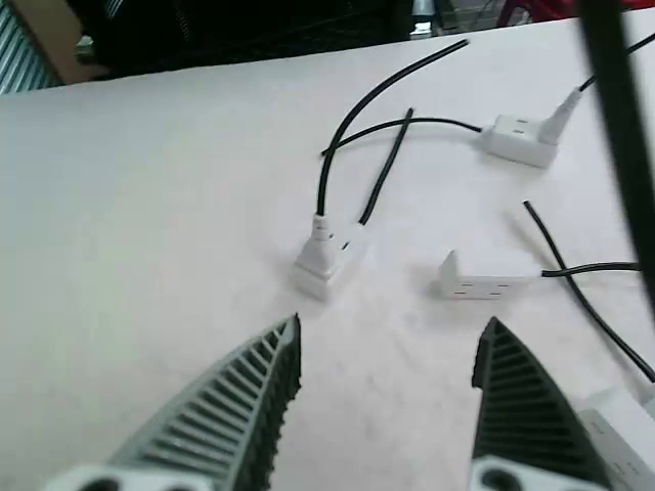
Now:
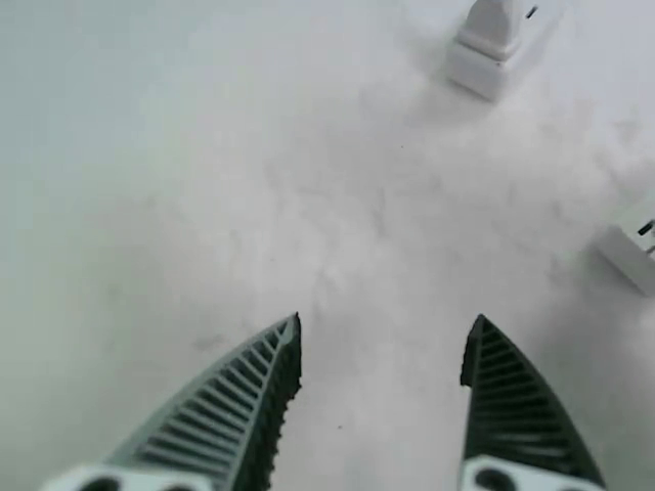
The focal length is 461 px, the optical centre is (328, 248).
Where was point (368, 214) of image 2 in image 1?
hidden
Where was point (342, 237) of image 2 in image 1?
hidden
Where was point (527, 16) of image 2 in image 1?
[342, 248]
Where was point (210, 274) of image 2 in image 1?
hidden
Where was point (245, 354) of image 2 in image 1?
on the gripper
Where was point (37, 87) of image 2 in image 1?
out of view
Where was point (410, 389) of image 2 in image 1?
out of view
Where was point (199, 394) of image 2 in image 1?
on the gripper
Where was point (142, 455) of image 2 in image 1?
on the gripper
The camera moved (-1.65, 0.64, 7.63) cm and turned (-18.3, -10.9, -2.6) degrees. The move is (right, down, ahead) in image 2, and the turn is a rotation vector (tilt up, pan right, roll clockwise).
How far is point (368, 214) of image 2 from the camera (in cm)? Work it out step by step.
Same point in image 1: hidden, so can't triangulate
Estimated depth ≈ 19.4 cm
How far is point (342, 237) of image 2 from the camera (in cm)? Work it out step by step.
Same point in image 1: hidden, so can't triangulate
Estimated depth ≈ 19.5 cm
